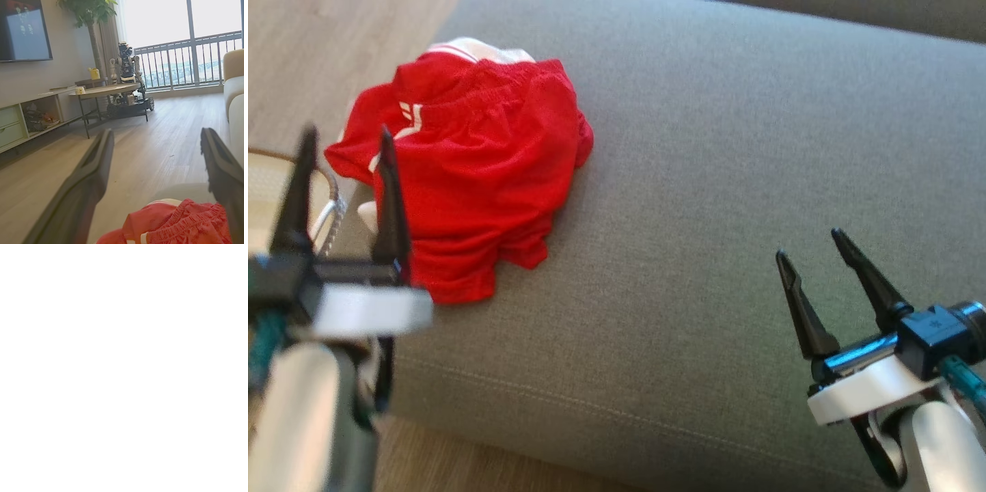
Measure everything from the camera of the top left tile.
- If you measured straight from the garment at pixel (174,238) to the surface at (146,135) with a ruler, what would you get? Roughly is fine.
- About 1.8 m
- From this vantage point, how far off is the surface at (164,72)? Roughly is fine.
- About 3.8 m
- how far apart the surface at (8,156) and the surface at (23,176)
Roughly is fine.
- About 0.7 m
